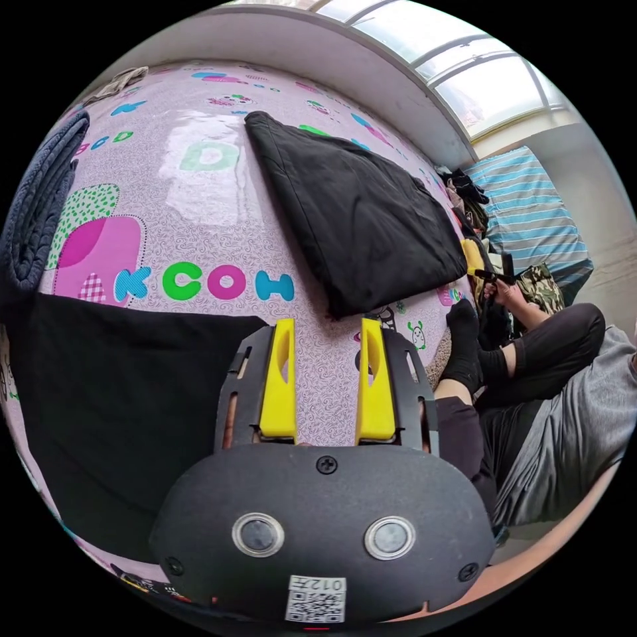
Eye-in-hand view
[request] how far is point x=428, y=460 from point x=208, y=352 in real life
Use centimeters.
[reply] 20.2 centimeters
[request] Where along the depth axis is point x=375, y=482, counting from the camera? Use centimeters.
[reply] 4.2 centimeters
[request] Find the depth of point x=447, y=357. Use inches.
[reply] 15.3 inches
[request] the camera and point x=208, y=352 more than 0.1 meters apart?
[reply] yes
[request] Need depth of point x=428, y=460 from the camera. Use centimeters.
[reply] 4.5 centimeters
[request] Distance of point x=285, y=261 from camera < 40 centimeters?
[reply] yes
